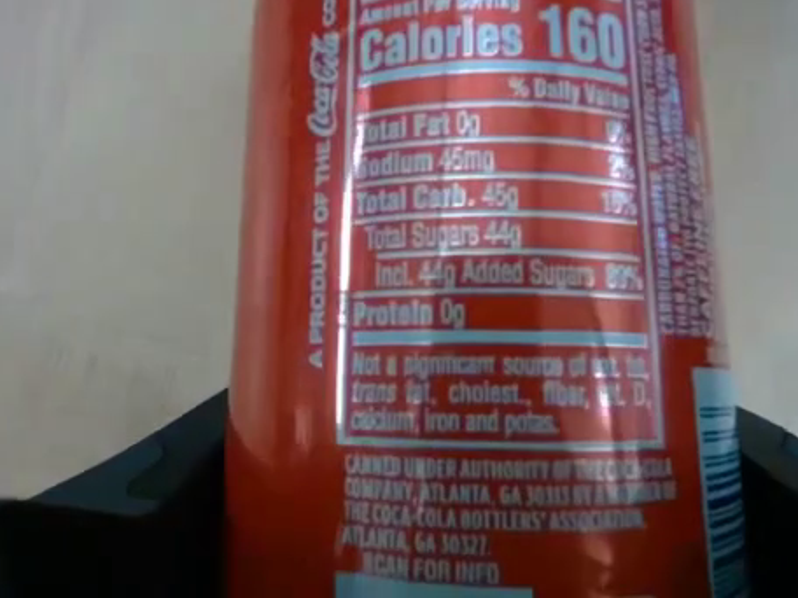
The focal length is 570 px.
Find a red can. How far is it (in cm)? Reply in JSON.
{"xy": [485, 451], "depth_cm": 5.5}
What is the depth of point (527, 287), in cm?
5.8
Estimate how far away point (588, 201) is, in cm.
6.0
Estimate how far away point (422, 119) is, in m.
0.06
